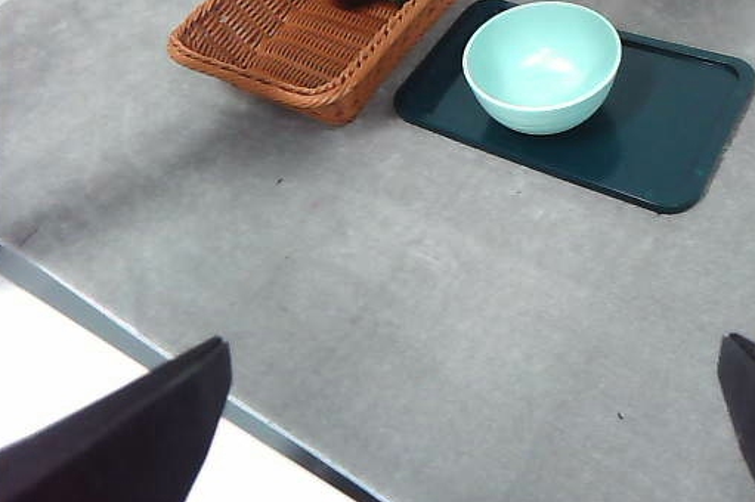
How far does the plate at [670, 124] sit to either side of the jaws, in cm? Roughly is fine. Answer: Right by 15 centimetres.
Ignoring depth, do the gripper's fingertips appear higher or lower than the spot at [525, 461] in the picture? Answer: Higher.
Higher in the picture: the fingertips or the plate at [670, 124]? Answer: The plate at [670, 124].
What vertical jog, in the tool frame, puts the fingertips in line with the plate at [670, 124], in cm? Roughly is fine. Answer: Down by 6 centimetres.
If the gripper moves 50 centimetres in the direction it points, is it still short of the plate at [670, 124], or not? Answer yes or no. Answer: No.
